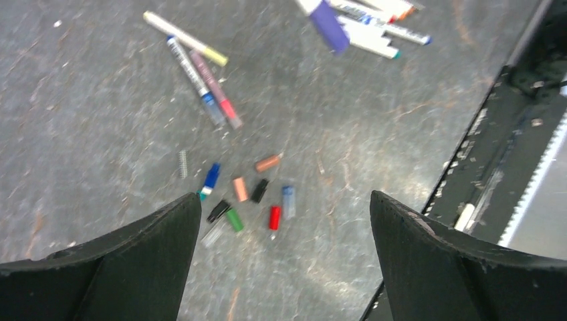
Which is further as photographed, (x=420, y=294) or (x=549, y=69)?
(x=549, y=69)

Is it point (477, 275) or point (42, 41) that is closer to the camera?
point (477, 275)

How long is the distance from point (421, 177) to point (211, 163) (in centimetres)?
29.2

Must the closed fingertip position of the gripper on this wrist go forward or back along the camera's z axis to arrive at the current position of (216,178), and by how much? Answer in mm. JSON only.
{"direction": "forward", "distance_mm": 231}

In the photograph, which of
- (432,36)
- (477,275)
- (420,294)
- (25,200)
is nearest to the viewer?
(477,275)

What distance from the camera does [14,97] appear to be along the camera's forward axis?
0.368m

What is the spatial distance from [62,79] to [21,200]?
16.4 centimetres

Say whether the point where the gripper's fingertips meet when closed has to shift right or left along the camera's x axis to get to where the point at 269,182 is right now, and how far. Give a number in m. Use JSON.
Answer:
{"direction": "left", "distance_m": 0.023}

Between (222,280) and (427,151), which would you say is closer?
(222,280)

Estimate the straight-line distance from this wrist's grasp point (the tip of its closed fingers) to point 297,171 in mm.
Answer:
244

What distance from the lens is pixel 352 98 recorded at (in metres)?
0.404

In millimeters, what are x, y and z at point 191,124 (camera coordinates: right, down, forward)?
(-128, -50, 385)

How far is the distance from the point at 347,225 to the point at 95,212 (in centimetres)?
33.2

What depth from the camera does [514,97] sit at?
422 mm

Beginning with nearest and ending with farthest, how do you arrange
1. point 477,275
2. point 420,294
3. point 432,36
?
1. point 477,275
2. point 420,294
3. point 432,36

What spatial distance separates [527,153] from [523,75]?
115 mm

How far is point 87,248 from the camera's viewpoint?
0.264 feet

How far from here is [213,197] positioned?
383 millimetres

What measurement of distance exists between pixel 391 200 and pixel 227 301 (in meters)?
0.329

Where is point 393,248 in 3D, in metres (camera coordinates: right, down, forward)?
(0.042, 0.034, 0.114)

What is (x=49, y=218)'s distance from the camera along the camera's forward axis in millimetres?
365

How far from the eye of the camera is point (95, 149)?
0.373 m

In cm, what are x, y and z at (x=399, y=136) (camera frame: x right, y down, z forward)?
(15.7, -3.5, 40.7)

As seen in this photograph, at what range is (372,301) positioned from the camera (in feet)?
1.299

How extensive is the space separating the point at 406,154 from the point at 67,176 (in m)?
0.454

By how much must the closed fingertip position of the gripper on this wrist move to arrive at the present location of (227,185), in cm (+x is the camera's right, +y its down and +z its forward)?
(-7.9, 1.3, 23.6)

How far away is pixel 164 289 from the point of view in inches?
4.10
